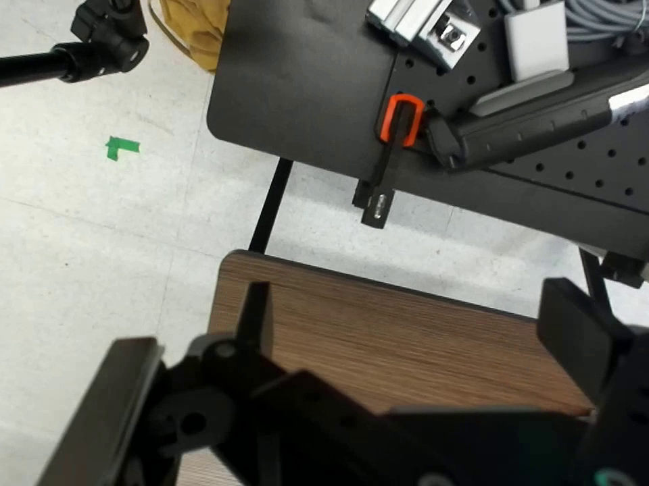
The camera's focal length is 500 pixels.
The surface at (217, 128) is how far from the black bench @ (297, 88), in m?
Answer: About 0.080 metres.
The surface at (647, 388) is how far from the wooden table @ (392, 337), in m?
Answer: About 0.388 metres.
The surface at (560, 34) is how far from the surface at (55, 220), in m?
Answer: About 1.295 metres.
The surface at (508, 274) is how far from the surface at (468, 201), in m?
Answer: About 0.908 metres.
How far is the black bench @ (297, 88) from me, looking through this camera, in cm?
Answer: About 42.7 centimetres.
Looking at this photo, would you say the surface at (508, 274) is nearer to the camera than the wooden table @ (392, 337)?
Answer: No.
